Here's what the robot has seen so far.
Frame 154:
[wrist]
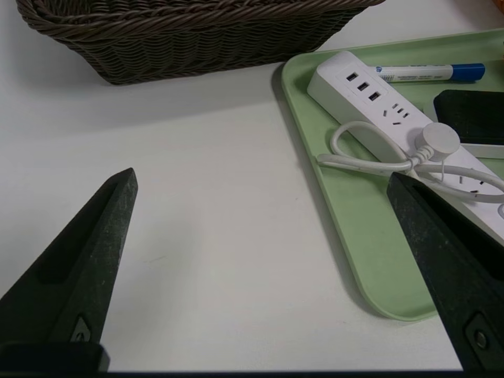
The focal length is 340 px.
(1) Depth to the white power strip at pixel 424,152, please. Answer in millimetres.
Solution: 276 millimeters
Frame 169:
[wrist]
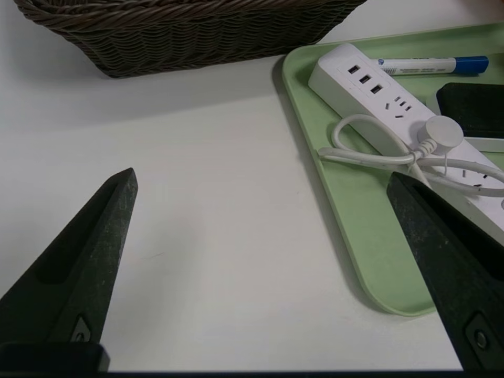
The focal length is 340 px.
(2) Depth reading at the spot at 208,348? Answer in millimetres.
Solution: 234 millimeters
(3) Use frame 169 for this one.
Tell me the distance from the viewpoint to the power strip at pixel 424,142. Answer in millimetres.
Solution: 274 millimeters
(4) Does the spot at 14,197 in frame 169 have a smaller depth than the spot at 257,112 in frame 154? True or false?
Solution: true
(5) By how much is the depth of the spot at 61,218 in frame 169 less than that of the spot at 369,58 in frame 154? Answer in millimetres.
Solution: 115 millimeters
